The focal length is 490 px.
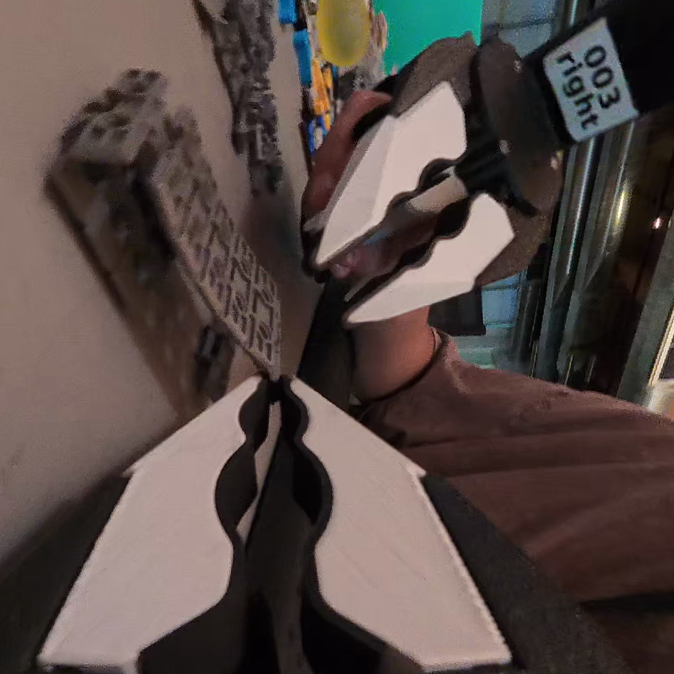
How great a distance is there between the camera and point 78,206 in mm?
106

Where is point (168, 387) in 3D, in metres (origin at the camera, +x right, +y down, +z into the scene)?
(-0.052, 0.017, 0.144)

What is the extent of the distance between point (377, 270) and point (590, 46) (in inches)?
4.61

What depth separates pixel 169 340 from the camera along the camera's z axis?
0.147 metres

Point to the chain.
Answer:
[204,245]

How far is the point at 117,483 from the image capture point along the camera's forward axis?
0.278 feet

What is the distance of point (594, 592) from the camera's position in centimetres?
33.8

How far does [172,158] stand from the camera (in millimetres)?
112

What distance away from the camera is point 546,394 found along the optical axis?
1.588ft

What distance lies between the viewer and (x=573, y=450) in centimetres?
43.6

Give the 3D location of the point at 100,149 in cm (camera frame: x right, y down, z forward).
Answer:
(-4.7, -3.5, 10.1)

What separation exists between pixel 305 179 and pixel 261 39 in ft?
0.458

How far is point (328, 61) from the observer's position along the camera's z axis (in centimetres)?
46.1
